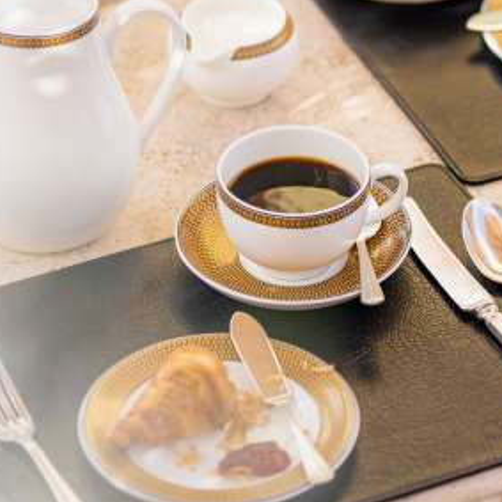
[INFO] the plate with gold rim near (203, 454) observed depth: 1.6 meters
